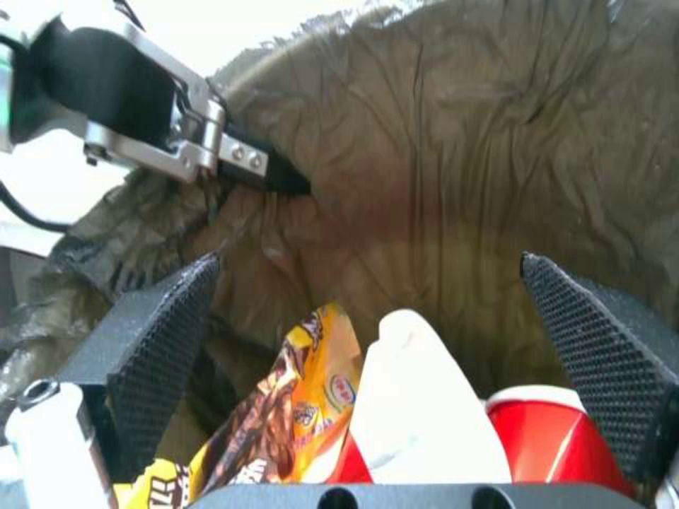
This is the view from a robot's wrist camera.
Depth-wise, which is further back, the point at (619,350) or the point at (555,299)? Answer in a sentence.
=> The point at (555,299) is more distant.
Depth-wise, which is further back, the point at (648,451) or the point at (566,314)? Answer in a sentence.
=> The point at (566,314) is more distant.
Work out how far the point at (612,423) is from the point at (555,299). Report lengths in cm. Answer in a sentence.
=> My estimate is 3.0 centimeters.
